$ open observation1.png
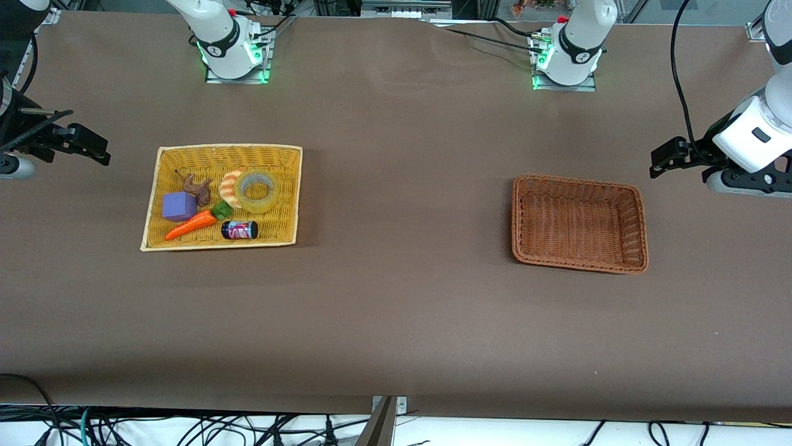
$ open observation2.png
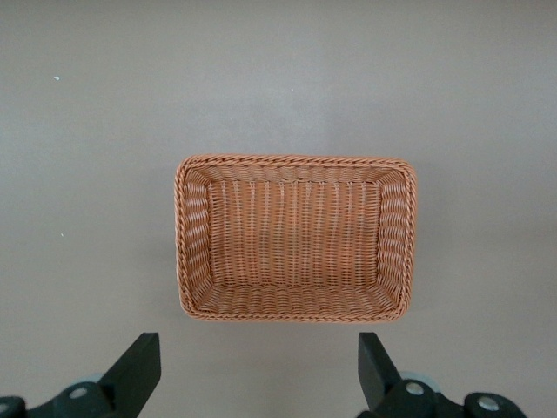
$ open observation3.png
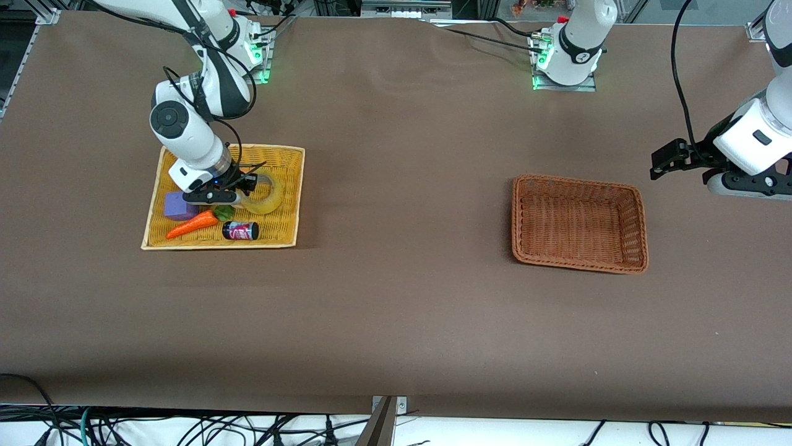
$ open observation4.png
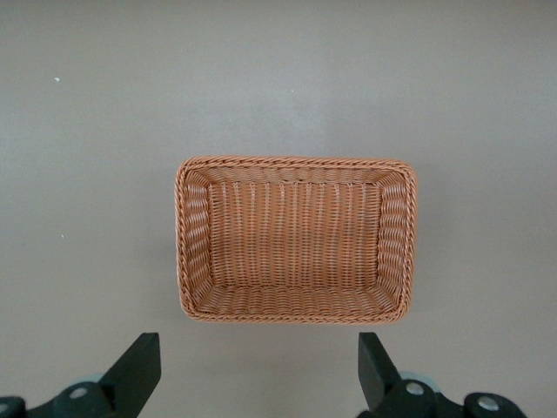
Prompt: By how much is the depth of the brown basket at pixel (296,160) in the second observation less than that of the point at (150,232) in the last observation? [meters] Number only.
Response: 0.075

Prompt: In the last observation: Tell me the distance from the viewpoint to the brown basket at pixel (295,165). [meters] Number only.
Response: 0.471

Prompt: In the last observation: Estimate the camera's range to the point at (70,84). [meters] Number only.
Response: 0.512

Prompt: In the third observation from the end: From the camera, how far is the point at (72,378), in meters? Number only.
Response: 0.577

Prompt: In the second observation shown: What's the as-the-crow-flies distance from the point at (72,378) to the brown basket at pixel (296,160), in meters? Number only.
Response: 0.534

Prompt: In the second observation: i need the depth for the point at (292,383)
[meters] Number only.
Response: 0.581

